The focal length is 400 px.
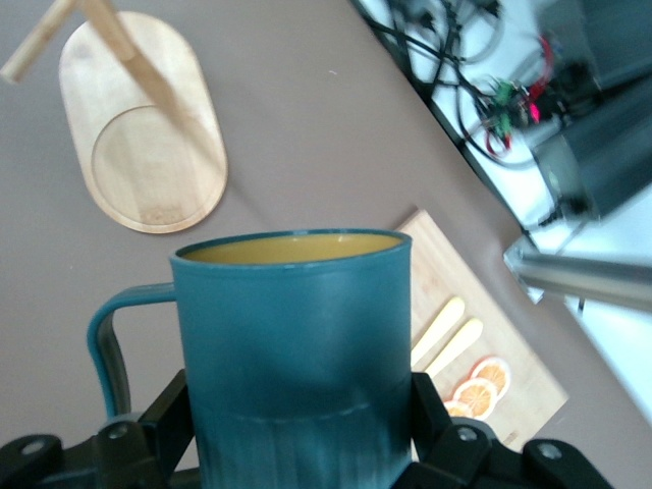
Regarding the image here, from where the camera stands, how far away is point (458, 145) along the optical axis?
0.486m

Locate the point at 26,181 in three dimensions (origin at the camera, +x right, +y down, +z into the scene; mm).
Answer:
(-294, -65, 380)

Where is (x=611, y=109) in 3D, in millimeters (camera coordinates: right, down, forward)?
(339, -167, 470)

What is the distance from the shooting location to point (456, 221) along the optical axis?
0.485 meters

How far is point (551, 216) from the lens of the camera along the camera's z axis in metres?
0.506

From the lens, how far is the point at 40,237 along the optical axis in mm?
386

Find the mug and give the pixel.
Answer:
[295, 351]

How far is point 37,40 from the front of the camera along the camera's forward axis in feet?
0.865

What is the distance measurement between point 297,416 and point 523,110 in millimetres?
491

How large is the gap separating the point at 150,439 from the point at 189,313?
3.9cm

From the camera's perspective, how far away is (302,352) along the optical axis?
0.101m

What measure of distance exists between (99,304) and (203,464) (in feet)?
1.124

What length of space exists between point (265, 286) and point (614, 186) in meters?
0.533

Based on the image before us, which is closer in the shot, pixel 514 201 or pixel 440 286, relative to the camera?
pixel 440 286

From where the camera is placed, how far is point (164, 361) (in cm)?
42.0

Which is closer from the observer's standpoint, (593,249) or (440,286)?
(440,286)

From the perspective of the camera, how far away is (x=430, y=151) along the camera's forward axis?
1.549ft

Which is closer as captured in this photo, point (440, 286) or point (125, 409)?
point (125, 409)
